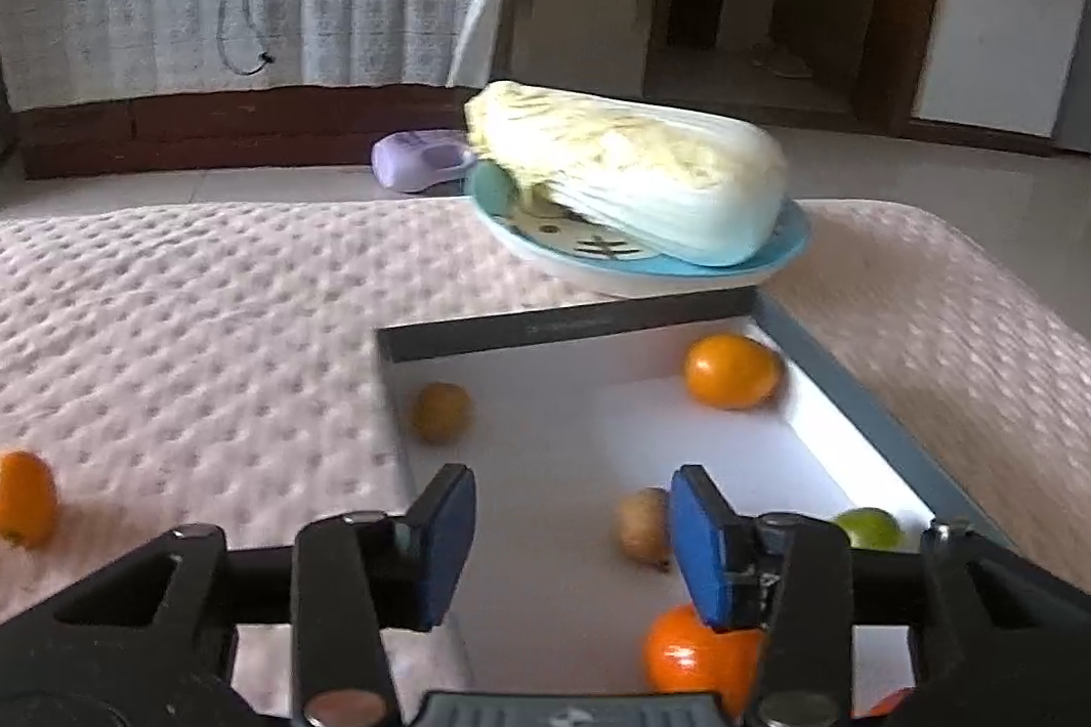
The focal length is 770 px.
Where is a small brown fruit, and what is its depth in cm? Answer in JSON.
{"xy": [442, 412], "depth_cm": 28.9}
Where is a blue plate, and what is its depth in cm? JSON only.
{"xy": [786, 251], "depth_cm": 42.2}
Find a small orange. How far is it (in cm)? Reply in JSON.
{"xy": [22, 497], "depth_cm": 20.9}
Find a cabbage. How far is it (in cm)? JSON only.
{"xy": [627, 179], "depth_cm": 41.5}
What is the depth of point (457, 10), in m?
1.579
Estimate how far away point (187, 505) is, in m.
0.250
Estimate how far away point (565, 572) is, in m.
0.243
